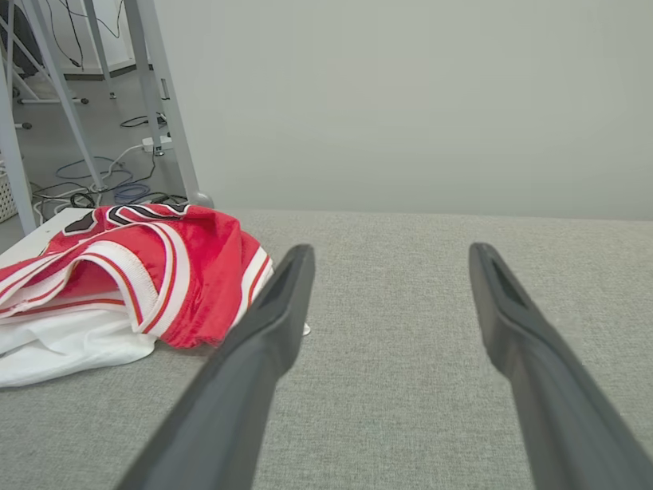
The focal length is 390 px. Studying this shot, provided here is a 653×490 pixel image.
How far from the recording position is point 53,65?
117.1 cm

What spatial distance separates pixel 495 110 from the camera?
569 millimetres

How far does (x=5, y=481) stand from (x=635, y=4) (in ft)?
2.544

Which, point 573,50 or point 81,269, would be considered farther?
point 573,50

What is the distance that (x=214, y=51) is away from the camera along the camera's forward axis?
2.025ft

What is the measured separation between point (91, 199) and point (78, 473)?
3.898 feet

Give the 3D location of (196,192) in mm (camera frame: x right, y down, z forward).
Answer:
(-248, -102, 781)

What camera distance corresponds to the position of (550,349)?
0.067 metres

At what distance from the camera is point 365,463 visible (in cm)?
22.3

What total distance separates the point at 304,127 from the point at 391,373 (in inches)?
19.27

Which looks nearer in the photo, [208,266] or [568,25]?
[208,266]

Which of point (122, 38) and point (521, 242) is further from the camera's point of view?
point (122, 38)

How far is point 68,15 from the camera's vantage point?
7.523ft

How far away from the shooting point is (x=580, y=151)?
572mm

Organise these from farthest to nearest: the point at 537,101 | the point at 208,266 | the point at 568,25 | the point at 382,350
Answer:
the point at 537,101
the point at 568,25
the point at 208,266
the point at 382,350

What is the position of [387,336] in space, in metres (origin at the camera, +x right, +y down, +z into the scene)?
(0.046, 0.069, 0.294)

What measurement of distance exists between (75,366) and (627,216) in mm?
781

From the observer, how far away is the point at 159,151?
5.242 feet

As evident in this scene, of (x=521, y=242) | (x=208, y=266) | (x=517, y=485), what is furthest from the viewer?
(x=521, y=242)

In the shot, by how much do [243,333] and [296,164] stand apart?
2.110ft

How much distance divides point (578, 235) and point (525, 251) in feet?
0.291

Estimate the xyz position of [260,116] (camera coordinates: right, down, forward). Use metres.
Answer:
(-0.110, -0.216, 0.664)

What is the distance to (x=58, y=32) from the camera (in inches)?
93.27
